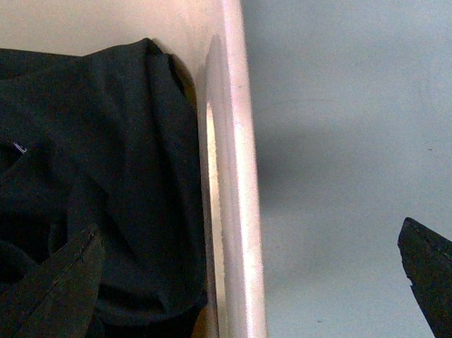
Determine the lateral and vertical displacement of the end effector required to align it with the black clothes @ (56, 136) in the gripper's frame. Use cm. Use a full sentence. To center the black clothes @ (56, 136) on the tool axis, the gripper moves 9.6 centimeters left and 2.5 centimeters down.
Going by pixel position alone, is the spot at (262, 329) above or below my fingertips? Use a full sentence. The spot at (262, 329) appears below the fingertips in the image.
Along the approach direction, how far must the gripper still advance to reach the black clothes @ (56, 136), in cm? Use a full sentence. The forward offset of the black clothes @ (56, 136) from the gripper's fingertips along the gripper's pointing direction is 10.3 centimeters.
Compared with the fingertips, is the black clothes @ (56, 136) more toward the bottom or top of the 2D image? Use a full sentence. The black clothes @ (56, 136) is nearer the top of the 2D image than the fingertips.
